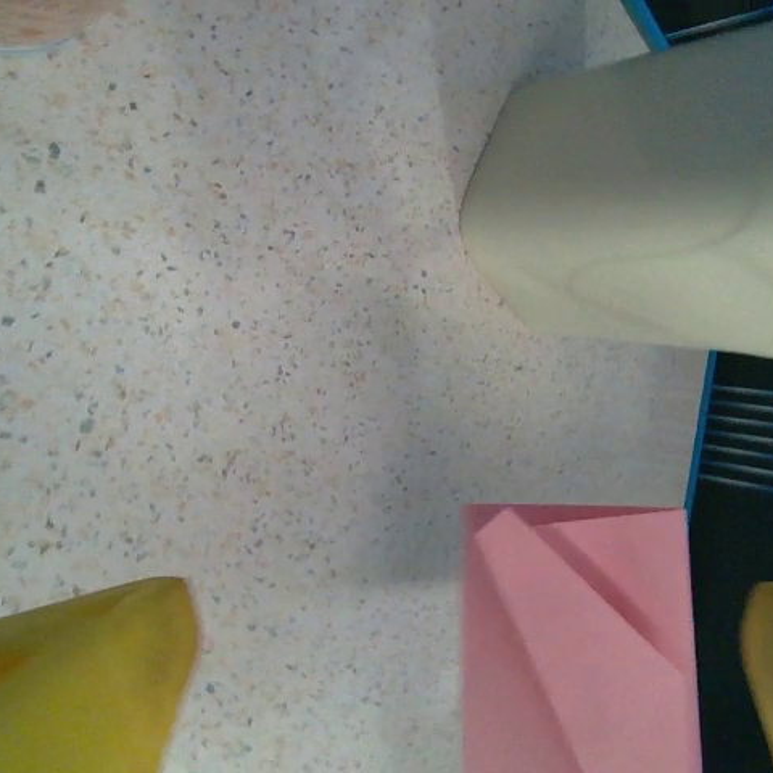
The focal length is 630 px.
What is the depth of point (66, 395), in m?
0.194
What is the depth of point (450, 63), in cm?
31.8
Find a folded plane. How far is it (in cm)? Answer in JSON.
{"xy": [580, 644], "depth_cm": 23.0}
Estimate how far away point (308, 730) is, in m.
0.290
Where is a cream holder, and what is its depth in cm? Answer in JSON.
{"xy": [701, 194], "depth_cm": 25.9}
